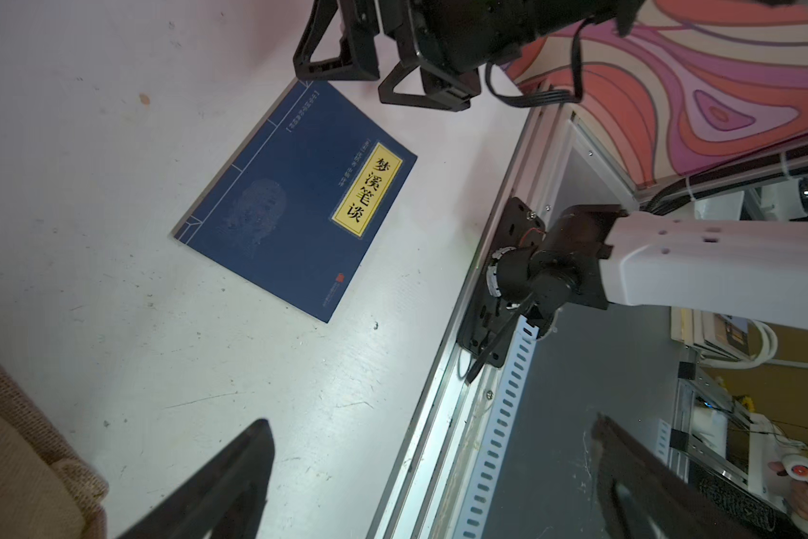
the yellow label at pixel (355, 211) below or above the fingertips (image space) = Above.
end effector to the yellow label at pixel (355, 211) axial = 239 mm.
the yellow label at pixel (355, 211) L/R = Left.
